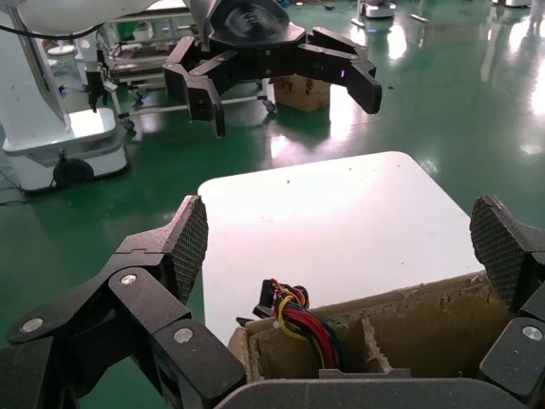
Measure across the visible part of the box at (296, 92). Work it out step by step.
Physical size: about 47.4 cm
Endpoints: (275, 87), (329, 100)
Size in the image = sqrt((329 - 275)^2 + (100 - 87)^2) = 56 px
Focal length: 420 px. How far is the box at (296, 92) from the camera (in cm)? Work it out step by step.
Depth = focal length * physical size / size in the image = 420 * 47.4 / 56 = 355.5 cm
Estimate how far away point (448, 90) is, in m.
3.406
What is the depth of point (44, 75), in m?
2.035
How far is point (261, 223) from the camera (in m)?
0.850
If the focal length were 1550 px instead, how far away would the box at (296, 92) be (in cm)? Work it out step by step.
Depth = focal length * physical size / size in the image = 1550 * 47.4 / 56 = 1312.0 cm
